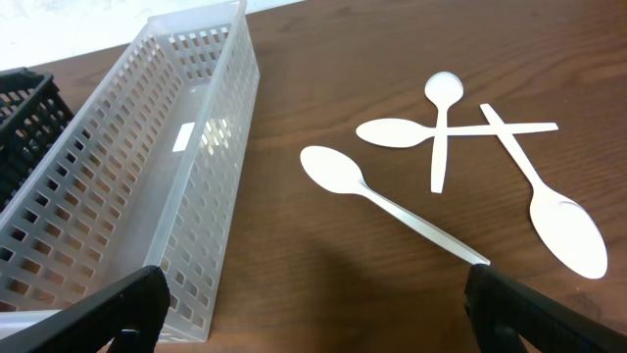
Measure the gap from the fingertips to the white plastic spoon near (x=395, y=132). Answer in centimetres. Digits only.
23.6
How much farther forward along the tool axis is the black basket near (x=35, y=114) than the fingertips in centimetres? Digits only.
23.3
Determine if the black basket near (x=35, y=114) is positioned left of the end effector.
yes
